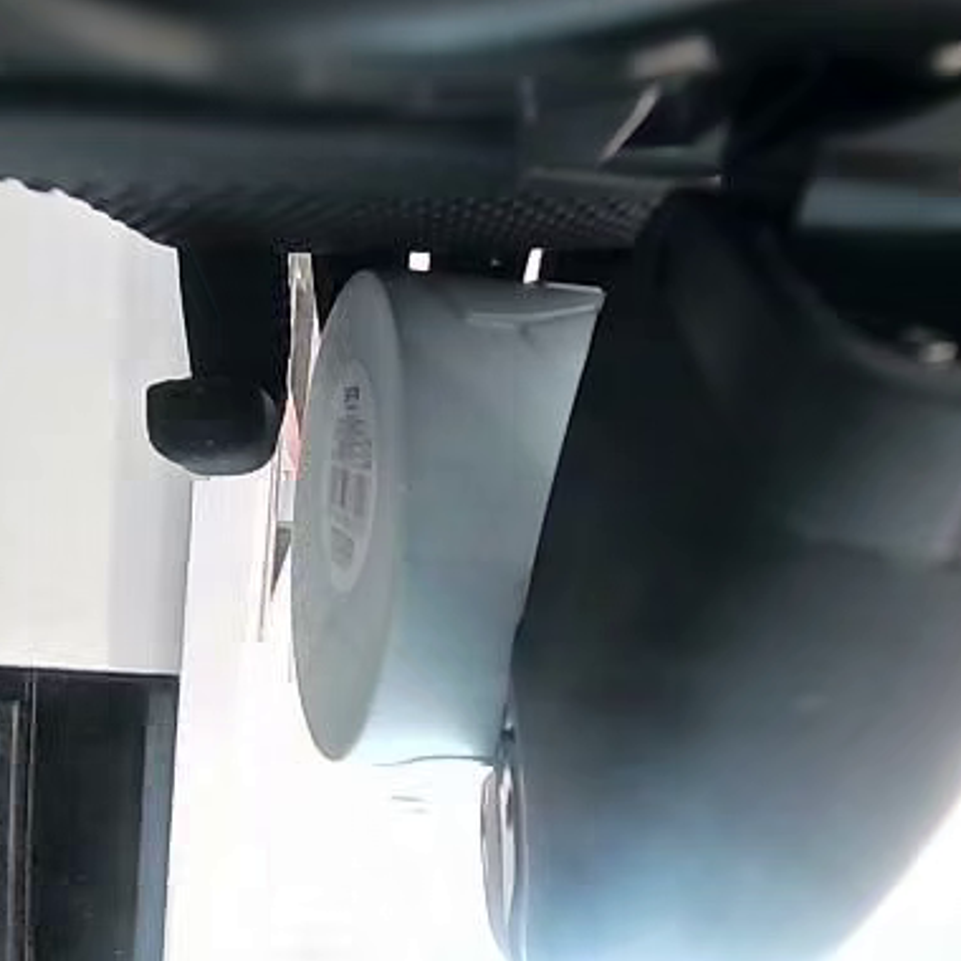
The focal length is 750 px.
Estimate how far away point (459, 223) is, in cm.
8.0
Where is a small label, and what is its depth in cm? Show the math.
Location: (347, 489)
Endpoints: (342, 590), (361, 366)
Size in pixels = √((361 − 342)² + (590 − 366)²) = 225 px
True size ≈ 2.9 cm
Distance from the camera = focal length × true size / size in pixels = 750 × 2.9 / 225 = 9.7 cm
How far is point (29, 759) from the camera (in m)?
0.546
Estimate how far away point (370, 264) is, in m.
0.102
